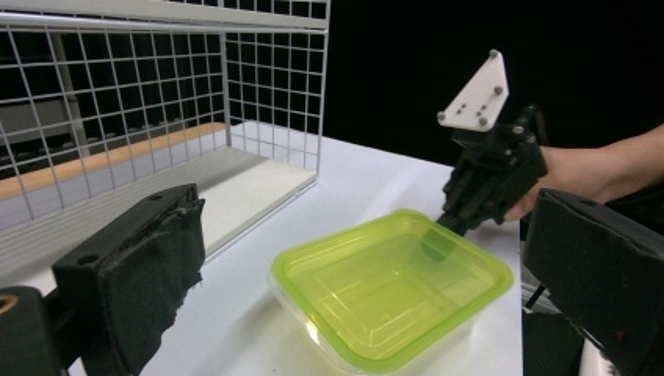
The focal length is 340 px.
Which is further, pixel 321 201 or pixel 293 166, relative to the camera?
pixel 293 166

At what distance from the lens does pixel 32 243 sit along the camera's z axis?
0.909 feet

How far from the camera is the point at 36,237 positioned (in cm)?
28.4

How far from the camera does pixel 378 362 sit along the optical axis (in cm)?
16.9

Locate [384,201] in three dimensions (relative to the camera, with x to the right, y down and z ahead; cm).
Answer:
(6.6, 1.6, 43.0)

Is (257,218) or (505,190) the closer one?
(505,190)

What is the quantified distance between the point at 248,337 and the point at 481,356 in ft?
0.528

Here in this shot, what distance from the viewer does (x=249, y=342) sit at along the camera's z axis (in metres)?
0.229

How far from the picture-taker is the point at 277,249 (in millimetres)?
323

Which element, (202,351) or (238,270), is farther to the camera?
(238,270)

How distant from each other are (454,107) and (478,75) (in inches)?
1.33

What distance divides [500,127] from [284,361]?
9.41 inches

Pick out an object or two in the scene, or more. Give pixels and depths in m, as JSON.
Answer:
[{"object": "container", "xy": [384, 282], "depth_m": 0.282}]

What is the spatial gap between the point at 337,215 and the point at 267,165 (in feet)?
0.447

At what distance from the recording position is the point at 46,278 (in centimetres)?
24.5

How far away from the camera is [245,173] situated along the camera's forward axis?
17.09 inches

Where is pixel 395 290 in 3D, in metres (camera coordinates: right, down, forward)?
(0.051, 0.083, 0.276)

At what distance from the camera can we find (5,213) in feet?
1.022
